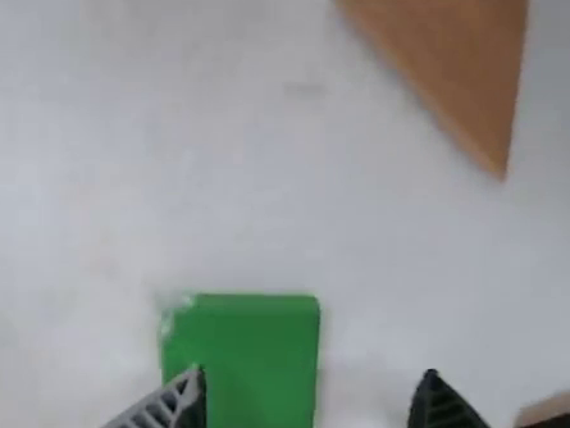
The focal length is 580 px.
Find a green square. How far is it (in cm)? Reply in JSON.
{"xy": [244, 364], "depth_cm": 13.5}
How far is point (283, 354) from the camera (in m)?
0.134
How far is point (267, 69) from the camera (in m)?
0.112
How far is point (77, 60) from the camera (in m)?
0.113
